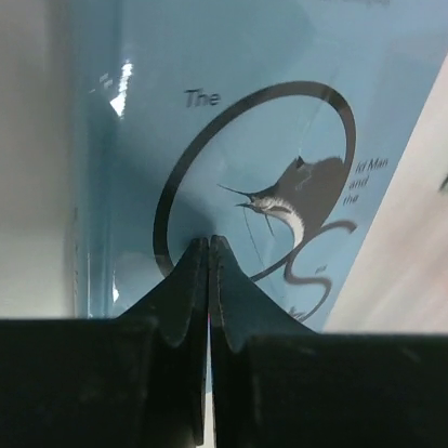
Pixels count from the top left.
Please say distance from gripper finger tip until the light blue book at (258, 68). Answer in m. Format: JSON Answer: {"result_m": 0.063}
